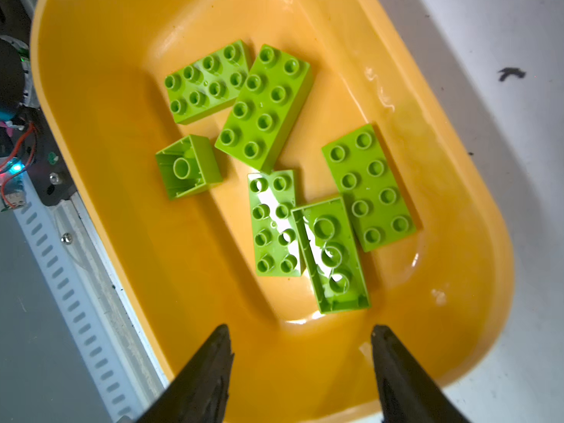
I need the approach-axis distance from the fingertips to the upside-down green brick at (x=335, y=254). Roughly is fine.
0.06 metres.
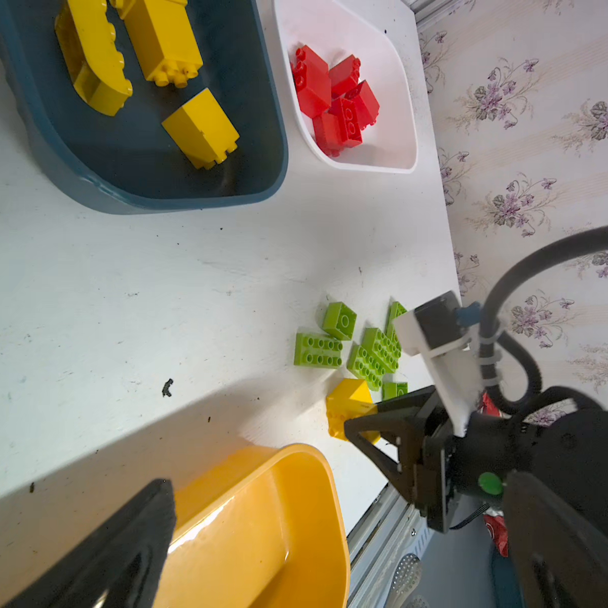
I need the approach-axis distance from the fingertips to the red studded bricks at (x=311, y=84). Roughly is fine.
0.36 metres.
